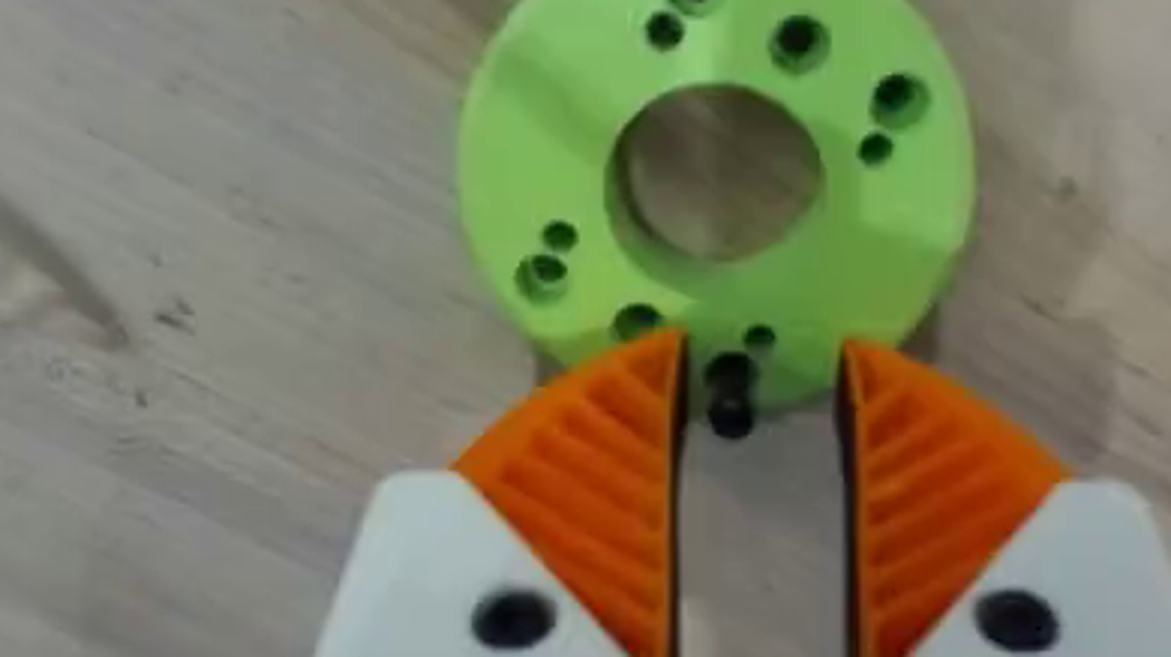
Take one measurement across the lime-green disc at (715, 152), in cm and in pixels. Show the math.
True size ≈ 8.6 cm
Endpoints: (466, 98), (971, 208)
Apparent size = √((971 − 466)² + (208 − 98)²) = 517 px
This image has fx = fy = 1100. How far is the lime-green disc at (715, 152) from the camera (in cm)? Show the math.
Distance from the camera = focal length × true size ÷ apparent size = 1100 × 8.6 ÷ 517 = 18.3 cm
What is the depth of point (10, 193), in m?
0.21
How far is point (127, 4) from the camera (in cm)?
19.4
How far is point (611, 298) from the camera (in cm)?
19.4
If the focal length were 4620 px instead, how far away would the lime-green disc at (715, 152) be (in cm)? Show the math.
Distance from the camera = focal length × true size ÷ apparent size = 4620 × 8.6 ÷ 517 = 76.9 cm
